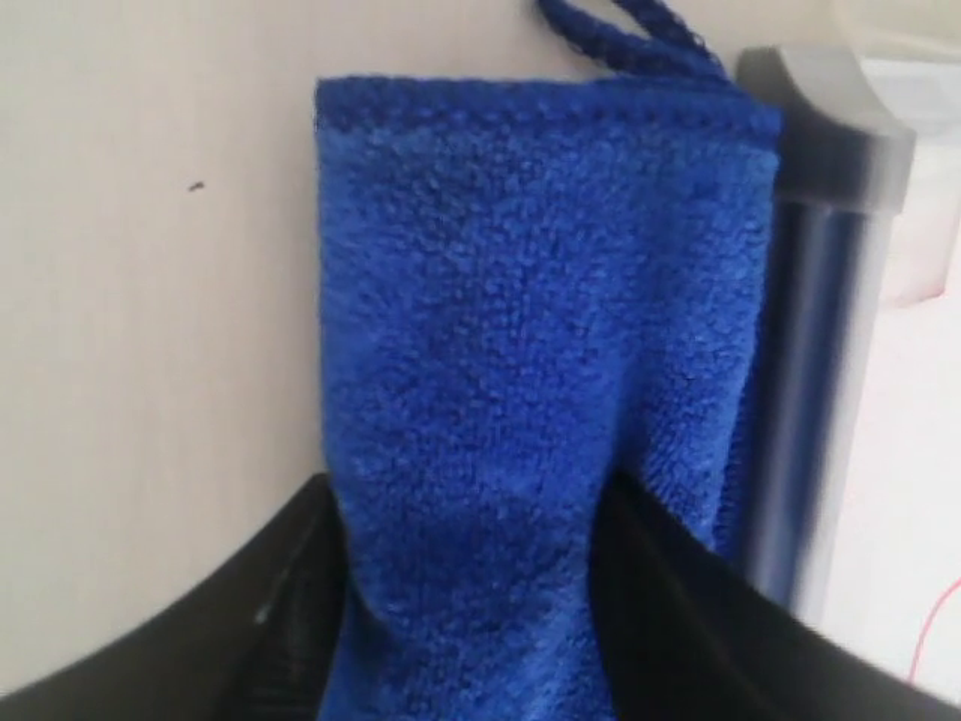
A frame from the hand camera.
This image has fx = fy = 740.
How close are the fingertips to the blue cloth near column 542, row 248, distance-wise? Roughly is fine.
Approx. 2 in.
